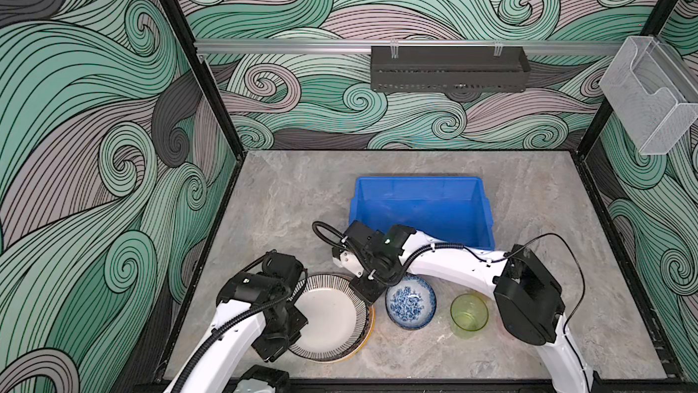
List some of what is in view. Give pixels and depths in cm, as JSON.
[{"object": "green transparent cup", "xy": [469, 313], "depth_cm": 87.2}]
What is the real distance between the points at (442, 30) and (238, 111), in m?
0.684
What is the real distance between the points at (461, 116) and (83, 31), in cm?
94.5
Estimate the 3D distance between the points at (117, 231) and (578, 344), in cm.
103.5
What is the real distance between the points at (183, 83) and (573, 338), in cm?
117.3
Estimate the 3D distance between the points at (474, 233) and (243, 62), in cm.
81.5
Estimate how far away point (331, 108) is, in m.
1.155
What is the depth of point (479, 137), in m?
1.234
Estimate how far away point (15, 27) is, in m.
0.538
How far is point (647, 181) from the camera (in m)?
0.973
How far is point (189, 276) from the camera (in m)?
0.983
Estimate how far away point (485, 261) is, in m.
0.545
